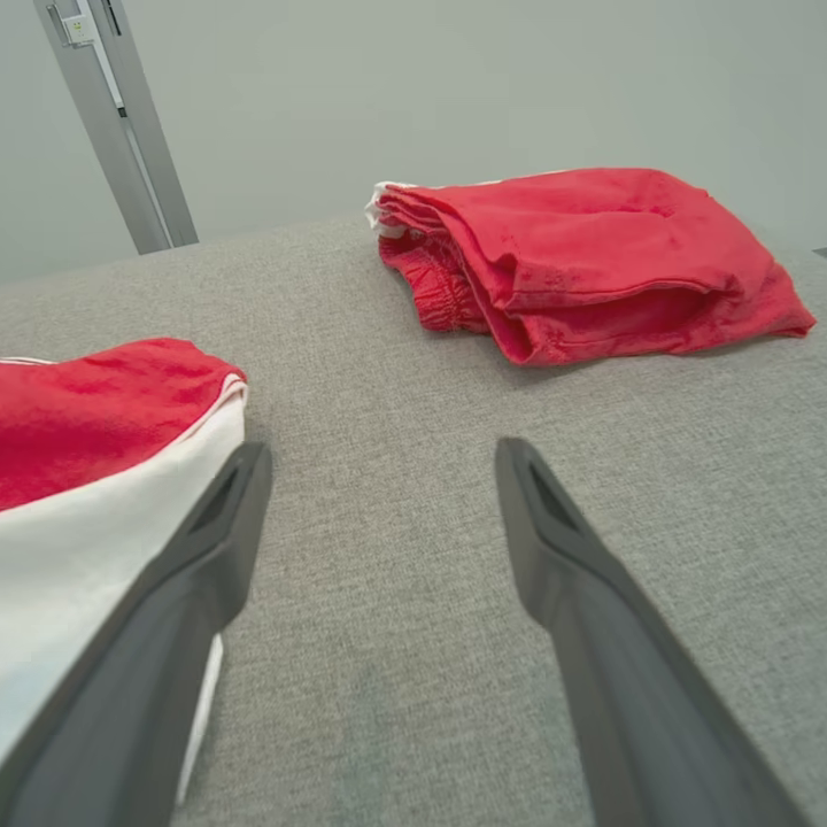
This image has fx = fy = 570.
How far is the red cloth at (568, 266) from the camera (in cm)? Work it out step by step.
Physical size: about 15.1 cm
Edges: (408, 280), (766, 251)
Size in the image = sqrt((766 - 408)^2 + (280 - 251)^2) = 359 px
Depth = focal length * physical size / size in the image = 570 * 15.1 / 359 = 24.0 cm
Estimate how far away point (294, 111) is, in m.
0.627
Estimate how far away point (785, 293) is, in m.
0.232
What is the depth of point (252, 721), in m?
0.149
